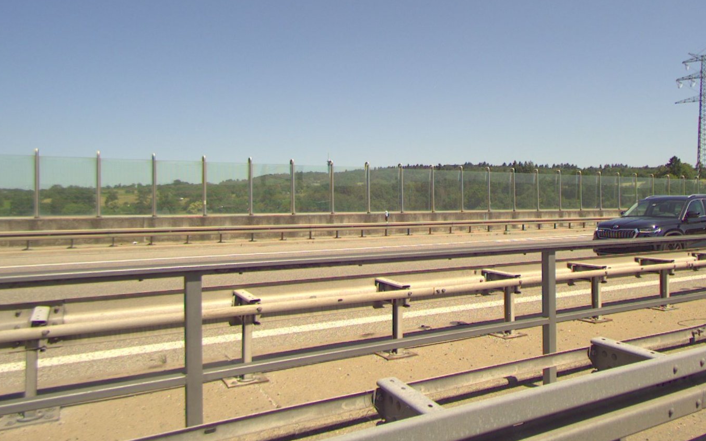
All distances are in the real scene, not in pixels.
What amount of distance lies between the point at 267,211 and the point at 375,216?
18.3 feet

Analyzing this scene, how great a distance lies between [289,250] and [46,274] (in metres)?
6.74

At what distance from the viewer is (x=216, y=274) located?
11020mm

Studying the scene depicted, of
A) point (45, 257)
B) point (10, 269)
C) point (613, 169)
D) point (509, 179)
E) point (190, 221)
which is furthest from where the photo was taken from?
point (613, 169)

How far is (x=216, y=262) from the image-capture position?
13.4m

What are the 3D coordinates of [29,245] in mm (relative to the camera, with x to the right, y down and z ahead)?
(-11356, 819, 19125)

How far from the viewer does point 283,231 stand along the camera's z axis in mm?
24252

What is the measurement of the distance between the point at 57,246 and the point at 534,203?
25.2 m

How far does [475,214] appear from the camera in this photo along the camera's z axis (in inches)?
1153

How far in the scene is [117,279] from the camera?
10534mm

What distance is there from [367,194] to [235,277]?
53.3 feet

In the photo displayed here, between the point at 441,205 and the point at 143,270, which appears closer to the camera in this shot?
the point at 143,270

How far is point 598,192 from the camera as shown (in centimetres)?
3419

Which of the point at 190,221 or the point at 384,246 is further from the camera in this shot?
the point at 190,221

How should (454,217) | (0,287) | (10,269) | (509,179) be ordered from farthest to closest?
(509,179) → (454,217) → (10,269) → (0,287)

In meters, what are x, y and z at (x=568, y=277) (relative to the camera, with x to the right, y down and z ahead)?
(2.63, 0.67, 6.11)

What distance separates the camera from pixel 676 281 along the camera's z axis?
28.4 ft

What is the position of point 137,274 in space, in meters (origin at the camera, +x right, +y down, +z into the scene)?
(-4.54, 1.08, 11.35)

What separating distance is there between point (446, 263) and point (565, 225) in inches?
824

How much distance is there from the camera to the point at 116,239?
20980mm

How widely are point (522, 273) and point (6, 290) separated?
28.7 feet

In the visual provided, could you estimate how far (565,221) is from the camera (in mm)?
32673
